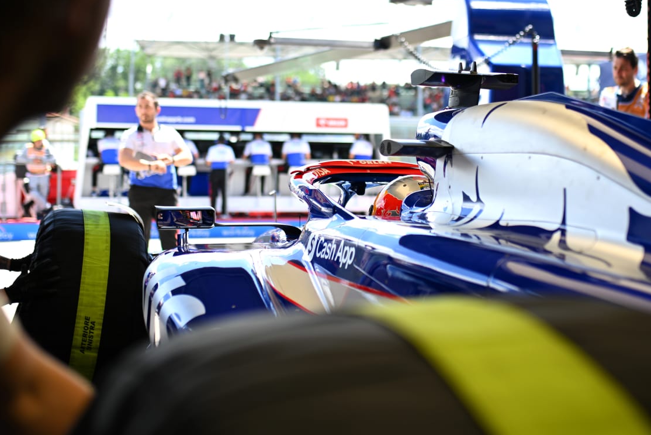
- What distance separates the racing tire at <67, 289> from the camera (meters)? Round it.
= 4.6
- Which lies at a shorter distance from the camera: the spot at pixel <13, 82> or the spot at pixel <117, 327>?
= spot at pixel <13, 82>
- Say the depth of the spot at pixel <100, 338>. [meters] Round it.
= 4.6
